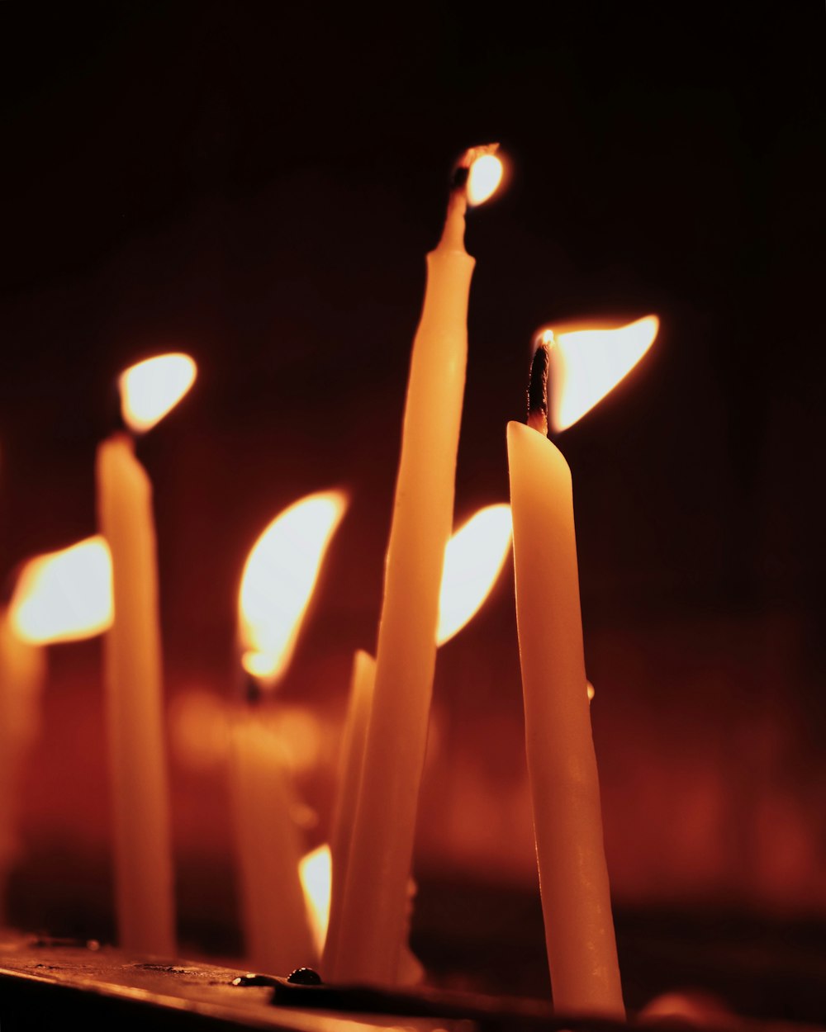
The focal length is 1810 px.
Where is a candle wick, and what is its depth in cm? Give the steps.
Position in the image: (539, 386)
Endpoints: (537, 432), (543, 333)
Size in the image = sqrt((543 - 537)^2 + (432 - 333)^2) = 99 px
Real size ≈ 1.8 cm
Distance = focal length * real size / size in the image = 1810 * 1.8 / 99 = 32.9 cm
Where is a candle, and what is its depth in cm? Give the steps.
Position in the image: (564, 697)
Endpoints: (543, 341), (574, 1011)
Size in the image = sqrt((574 - 543)^2 + (1011 - 341)^2) = 671 px
Real size ≈ 12.1 cm
Distance = focal length * real size / size in the image = 1810 * 12.1 / 671 = 32.6 cm
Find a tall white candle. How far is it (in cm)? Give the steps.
Position in the image: (410, 618)
Endpoints: (367, 977), (459, 191)
Size in the image = sqrt((459 - 367)^2 + (977 - 191)^2) = 791 px
Real size ≈ 15.1 cm
Distance = focal length * real size / size in the image = 1810 * 15.1 / 791 = 34.6 cm
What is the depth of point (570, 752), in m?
0.325
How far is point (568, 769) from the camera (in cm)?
32.4
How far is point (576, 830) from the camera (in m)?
0.322
